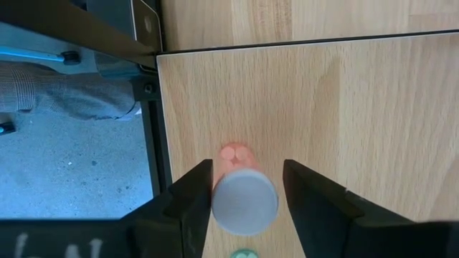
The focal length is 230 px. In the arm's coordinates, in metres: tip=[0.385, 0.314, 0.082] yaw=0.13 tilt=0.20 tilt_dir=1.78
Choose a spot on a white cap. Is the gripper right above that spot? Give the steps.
White cap: pixel (247, 188)
Where the gripper would land: (252, 167)
Gap right in the image ≈ -0.004 m
Gap up in the image ≈ 0.001 m
Image right, in the arm's axes = (cos(yaw), sin(yaw)) = (cos(0.13), sin(0.13)) = (0.992, 0.130)
Image up, in the arm's axes = (-sin(yaw), cos(yaw)) = (-0.130, 0.992)
Move = gap right · image right + gap up · image up = -0.004 · (0.992, 0.130) + 0.001 · (-0.130, 0.992) = (-0.004, 0.000) m
Goal = tip + move = (0.385, 0.314) + (-0.004, 0.000) = (0.381, 0.314) m
Distance to move = √((-0.004)² + 0.000²) = 0.004 m
Lined up (within 0.02 m)? 0.004 < 0.02, so yes
